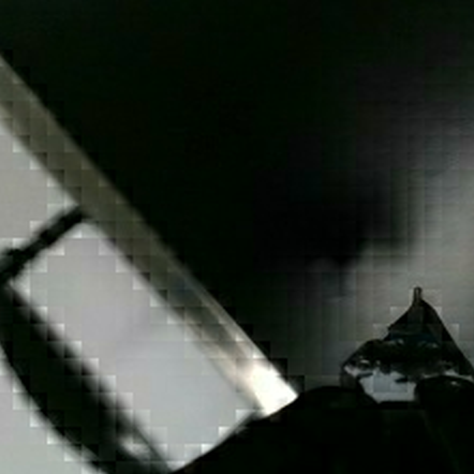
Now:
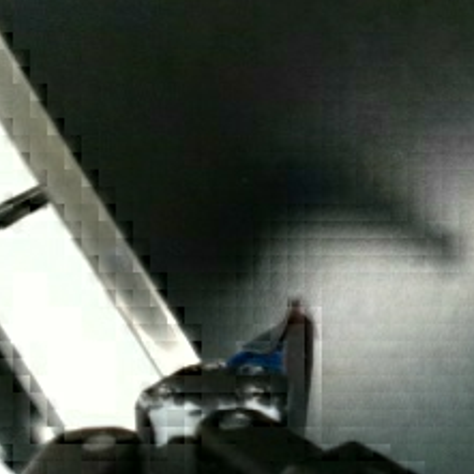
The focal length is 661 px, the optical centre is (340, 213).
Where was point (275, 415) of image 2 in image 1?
on the gripper
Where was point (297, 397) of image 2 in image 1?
on the gripper
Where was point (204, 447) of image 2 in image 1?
on the gripper
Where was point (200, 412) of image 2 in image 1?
on the gripper
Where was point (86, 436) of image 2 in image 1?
on the gripper
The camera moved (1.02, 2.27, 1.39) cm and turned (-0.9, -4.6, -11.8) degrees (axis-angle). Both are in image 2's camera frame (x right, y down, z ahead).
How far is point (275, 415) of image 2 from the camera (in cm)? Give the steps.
In image 1: it moves with the camera, so can't triangulate
Depth: about 10.8 cm
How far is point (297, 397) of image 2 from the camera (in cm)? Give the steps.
In image 1: it moves with the camera, so can't triangulate
Depth: about 12.1 cm
